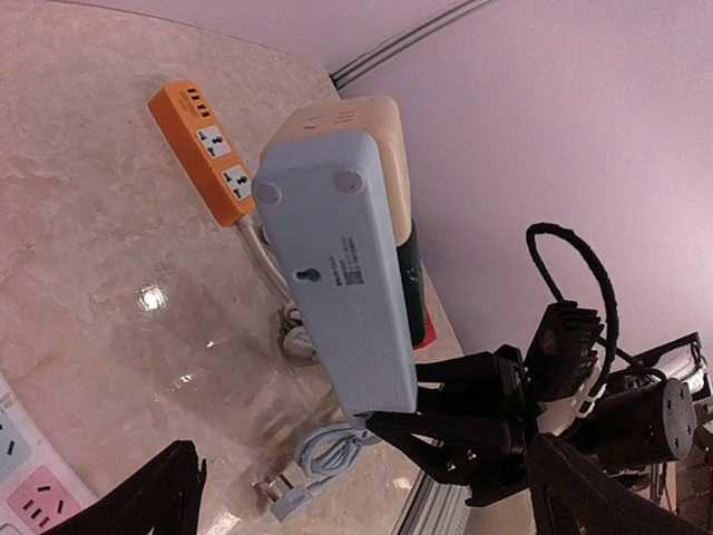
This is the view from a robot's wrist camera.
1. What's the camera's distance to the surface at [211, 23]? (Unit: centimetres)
around 45.3 cm
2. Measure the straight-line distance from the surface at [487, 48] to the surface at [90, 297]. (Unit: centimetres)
around 82.1 cm
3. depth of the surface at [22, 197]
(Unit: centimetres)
around 20.7 cm
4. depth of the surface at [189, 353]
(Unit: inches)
around 11.6 in
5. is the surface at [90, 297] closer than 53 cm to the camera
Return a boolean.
true
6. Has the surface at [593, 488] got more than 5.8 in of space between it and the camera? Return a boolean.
false
